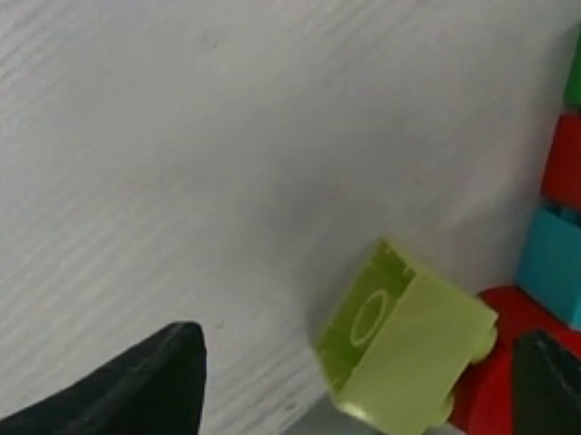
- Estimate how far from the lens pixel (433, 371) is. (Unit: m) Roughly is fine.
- ~0.16 metres
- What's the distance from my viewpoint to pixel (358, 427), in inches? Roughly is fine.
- ~8 inches
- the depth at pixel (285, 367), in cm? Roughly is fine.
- ~19 centimetres
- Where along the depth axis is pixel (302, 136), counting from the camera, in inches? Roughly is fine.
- ~7 inches
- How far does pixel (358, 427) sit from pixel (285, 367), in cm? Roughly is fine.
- ~2 centimetres
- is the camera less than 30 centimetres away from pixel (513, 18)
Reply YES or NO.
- YES
